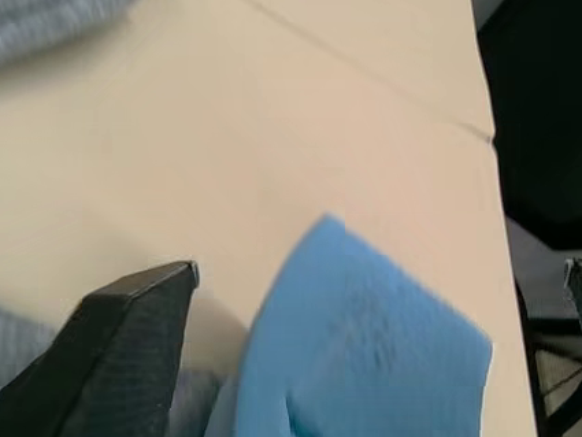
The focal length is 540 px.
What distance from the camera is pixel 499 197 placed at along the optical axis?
0.30m

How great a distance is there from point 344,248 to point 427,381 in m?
0.03

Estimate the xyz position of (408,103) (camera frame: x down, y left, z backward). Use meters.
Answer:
(-0.064, -0.066, -0.299)

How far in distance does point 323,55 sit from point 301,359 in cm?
20.7

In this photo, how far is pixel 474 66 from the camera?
1.251 ft

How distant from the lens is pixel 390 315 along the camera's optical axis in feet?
0.38

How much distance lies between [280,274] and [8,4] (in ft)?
0.34

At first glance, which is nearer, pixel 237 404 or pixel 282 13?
pixel 237 404

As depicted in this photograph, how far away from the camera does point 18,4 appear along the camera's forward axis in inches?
5.87

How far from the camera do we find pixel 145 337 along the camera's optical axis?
0.08 metres

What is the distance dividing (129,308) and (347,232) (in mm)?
63

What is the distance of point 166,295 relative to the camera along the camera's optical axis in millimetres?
90

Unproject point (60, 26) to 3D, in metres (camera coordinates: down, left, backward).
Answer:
(-0.053, 0.063, -0.155)

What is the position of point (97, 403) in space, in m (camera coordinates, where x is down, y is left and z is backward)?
(0.021, 0.022, -0.064)

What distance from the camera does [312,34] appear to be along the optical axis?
28.1cm

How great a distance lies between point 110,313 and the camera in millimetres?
73

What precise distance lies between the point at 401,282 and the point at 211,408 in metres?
0.06

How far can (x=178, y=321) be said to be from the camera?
0.10 meters
